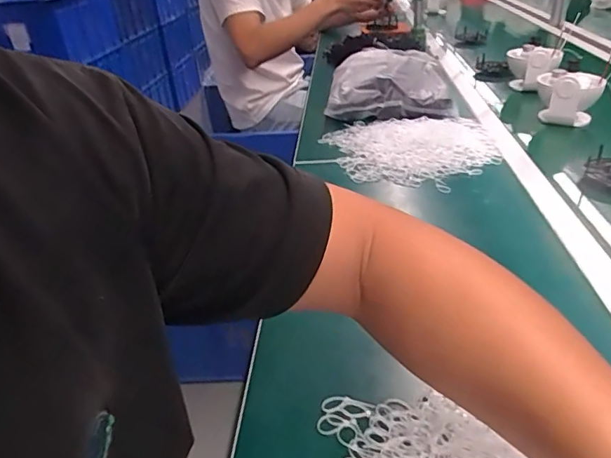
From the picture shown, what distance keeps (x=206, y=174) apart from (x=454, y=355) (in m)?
0.165

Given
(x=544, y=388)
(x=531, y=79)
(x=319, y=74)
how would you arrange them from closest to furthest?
(x=544, y=388) < (x=531, y=79) < (x=319, y=74)

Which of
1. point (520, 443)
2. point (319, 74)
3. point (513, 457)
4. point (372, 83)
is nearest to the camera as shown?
point (520, 443)

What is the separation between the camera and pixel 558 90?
84.5cm

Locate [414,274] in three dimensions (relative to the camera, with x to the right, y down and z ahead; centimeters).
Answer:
(6.5, 2.7, 28.9)

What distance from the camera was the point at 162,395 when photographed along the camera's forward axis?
0.818 ft

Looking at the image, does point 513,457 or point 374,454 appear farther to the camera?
point 374,454

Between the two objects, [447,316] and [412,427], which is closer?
[447,316]

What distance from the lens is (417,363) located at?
301 millimetres

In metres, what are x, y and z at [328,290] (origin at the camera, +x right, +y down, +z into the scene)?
(0.015, 0.038, 0.302)

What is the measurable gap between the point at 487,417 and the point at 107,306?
20.8 centimetres

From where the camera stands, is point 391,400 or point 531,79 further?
point 531,79

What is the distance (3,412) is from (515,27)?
2.340 m

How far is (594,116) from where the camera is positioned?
0.889m

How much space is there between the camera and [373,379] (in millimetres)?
421

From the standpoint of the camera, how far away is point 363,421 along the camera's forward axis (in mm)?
390

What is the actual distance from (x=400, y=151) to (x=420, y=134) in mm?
81

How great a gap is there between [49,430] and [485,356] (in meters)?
0.197

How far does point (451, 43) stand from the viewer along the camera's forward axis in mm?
1501

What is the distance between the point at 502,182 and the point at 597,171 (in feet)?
0.459

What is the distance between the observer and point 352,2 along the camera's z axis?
1.206 metres

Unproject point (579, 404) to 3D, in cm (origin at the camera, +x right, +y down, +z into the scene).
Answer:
(12.5, 8.0, 21.6)

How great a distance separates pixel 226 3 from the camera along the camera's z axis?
128.8cm
